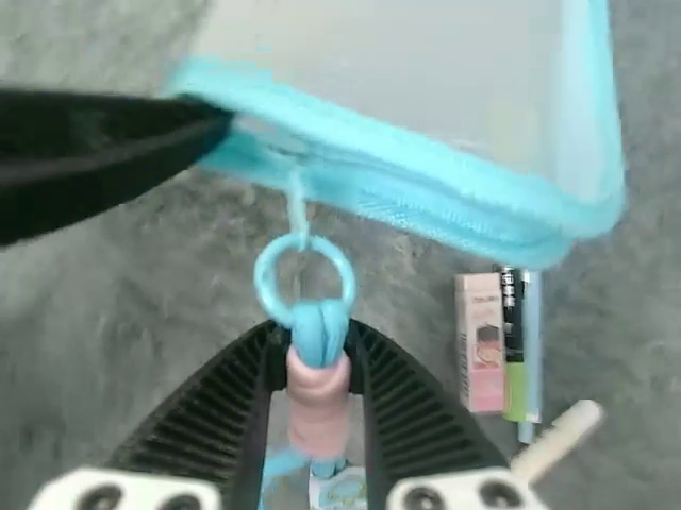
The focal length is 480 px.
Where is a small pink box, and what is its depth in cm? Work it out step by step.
Pixel: (479, 291)
Opposite edges: (478, 274), (482, 412)
Apparent span = sqrt((482 - 478)^2 + (412 - 274)^2) = 138 px
Physical span: about 5.8 cm
Depth = focal length * physical span / apparent span = 480 * 5.8 / 138 = 20.2 cm
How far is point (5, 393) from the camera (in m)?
0.203
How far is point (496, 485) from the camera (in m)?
0.076
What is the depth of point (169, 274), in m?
0.208
